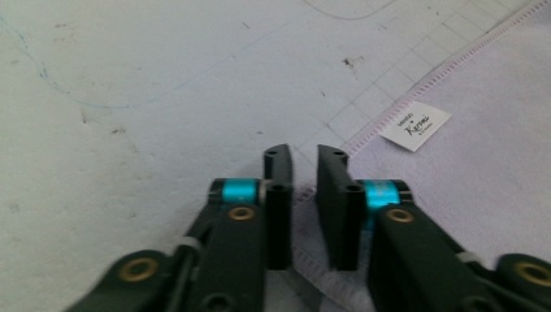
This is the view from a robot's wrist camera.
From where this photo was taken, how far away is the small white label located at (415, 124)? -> approx. 0.135m
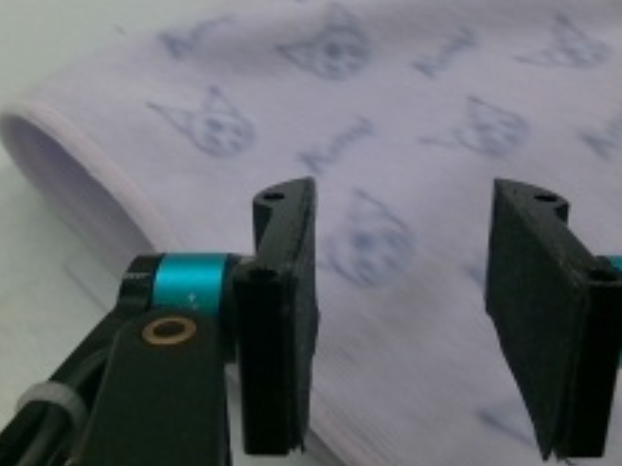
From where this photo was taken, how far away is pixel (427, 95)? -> approx. 0.198m
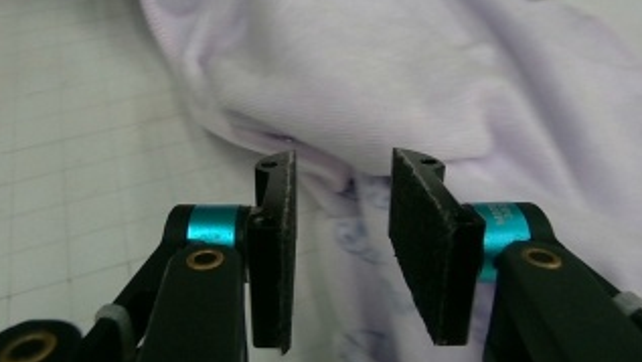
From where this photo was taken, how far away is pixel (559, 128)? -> approx. 0.246m
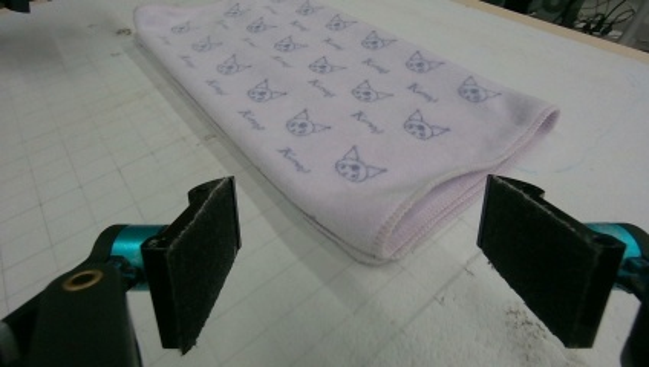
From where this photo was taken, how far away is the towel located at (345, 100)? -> approx. 0.250m
